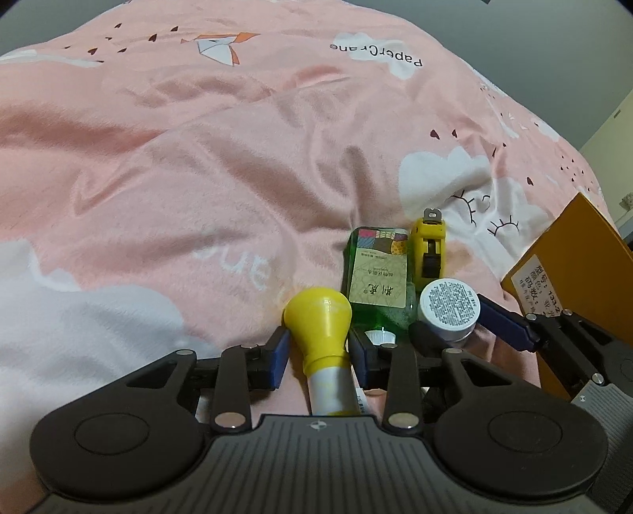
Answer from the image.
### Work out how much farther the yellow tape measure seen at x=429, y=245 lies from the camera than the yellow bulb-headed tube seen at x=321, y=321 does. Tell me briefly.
Close to 52 millimetres.

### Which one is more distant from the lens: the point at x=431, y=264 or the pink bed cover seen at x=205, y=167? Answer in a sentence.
My answer is the point at x=431, y=264.

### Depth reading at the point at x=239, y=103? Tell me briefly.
217 millimetres, roughly.

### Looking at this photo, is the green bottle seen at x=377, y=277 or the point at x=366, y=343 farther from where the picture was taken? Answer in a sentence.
I'd go with the green bottle seen at x=377, y=277.

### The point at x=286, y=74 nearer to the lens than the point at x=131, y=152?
nope

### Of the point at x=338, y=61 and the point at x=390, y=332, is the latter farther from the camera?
nope

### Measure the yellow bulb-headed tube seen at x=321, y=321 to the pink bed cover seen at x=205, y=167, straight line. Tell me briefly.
roughly 111 millimetres

